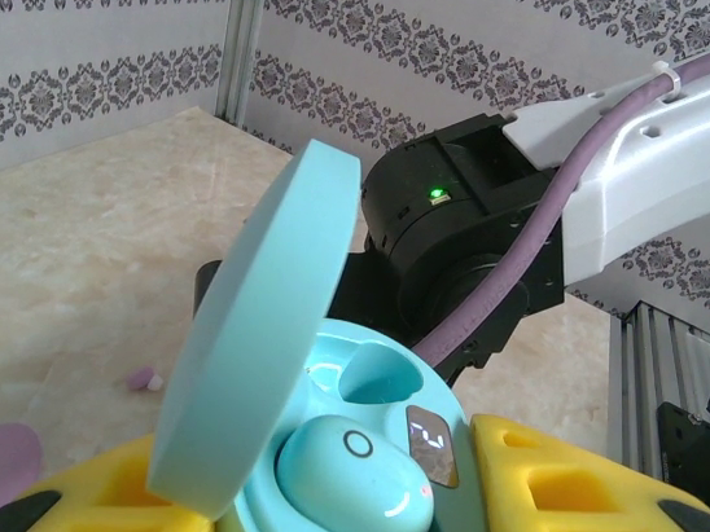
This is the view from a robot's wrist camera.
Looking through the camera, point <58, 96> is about 23 inches away.
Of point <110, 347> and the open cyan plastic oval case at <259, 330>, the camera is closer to the open cyan plastic oval case at <259, 330>.
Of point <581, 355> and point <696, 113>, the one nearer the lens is point <696, 113>.
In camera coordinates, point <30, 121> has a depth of 22 inches.
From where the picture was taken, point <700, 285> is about 28 inches away.
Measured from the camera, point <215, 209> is 25 inches away.
